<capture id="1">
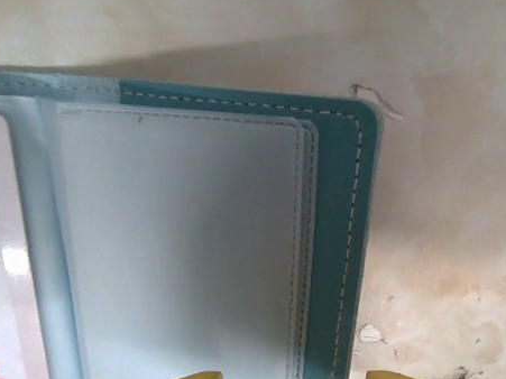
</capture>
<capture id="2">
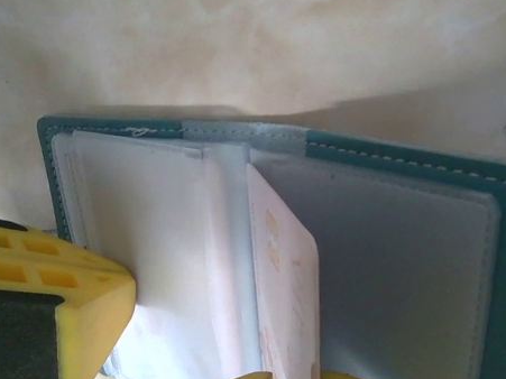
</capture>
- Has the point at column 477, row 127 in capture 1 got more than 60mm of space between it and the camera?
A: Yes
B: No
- A
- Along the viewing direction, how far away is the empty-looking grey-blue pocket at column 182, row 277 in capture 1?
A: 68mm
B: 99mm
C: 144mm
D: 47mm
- B
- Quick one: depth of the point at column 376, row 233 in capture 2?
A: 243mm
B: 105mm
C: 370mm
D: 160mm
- B
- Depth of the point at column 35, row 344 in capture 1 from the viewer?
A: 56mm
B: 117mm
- B
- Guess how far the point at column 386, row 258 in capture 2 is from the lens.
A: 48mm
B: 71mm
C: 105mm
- C
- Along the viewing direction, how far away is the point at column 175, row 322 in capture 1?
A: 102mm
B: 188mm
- A
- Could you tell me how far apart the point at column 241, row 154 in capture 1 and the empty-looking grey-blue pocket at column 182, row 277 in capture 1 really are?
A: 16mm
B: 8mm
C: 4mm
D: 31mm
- D
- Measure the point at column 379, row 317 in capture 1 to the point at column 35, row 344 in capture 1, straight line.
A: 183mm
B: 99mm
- B
